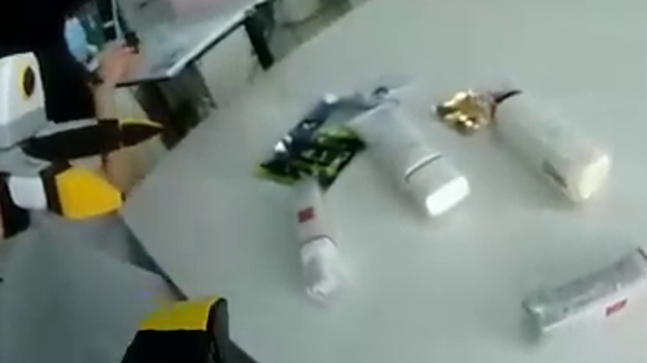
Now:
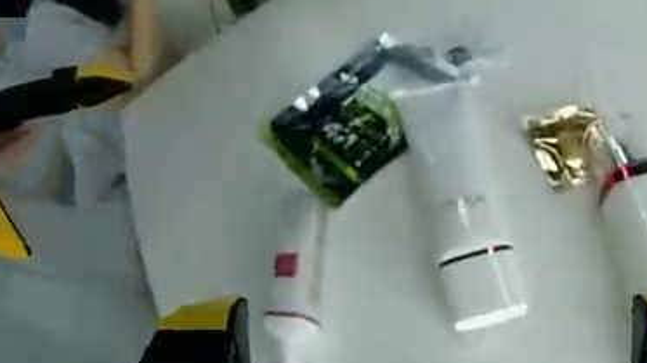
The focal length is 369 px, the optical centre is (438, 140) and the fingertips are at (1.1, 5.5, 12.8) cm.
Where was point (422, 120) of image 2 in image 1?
[367, 128]
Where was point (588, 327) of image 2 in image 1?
[518, 193]
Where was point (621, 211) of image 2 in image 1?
[511, 128]
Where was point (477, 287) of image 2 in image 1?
[432, 178]
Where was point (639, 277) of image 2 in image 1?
[538, 157]
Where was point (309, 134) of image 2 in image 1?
[292, 161]
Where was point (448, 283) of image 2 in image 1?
[413, 188]
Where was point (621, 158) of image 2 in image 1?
[494, 97]
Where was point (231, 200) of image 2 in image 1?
[243, 216]
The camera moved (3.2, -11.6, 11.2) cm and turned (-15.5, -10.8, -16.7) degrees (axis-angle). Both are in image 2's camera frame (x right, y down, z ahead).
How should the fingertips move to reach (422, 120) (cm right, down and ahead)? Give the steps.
In image 1: (367, 128)
Lens distortion: small
With the camera's turn undone = (367, 128) rotated by (15.5, 10.8, 16.7) degrees = (457, 16)
Disparity in y = 16 − 120 = -104 px
Pixels from centre = 16 − 140 = -124 px
Depth = (focal length × move down − pixels from centre × move ahead) / disparity = (369 × (-11.6) − (-124) × 11.2) / (-104) = (-4280.4 − (-1388.8)) / (-104) = -2891.6 / (-104) = 27.8 cm
Right of the camera = (x − centre x) × depth / focal length = (422 − 438) × 27.8 / 369 = -1.2 cm
Down from the camera = (y − centre y) × depth / focal length = (120 − 140) × 27.8 / 369 = -1.5 cm
Offset = (right, down, depth) − fingertips = (-1.2, -1.5, 27.8) − (1.1, 5.5, 12.8) = (-2.3, -7.0, 15.0) cm
Between the fingers? no
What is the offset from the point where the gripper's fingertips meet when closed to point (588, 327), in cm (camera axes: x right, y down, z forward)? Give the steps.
In image 1: (518, 193)
Lens distortion: too large to triangulate
Estimated depth ≈ 17.4 cm
Right of the camera ≈ 8.4 cm
Down from the camera ≈ 10.4 cm
Offset = (right, down, depth) − fingertips = (8.4, 10.4, 17.4) − (1.1, 5.5, 12.8) = (7.3, 4.9, 4.6) cm
Between the fingers? no
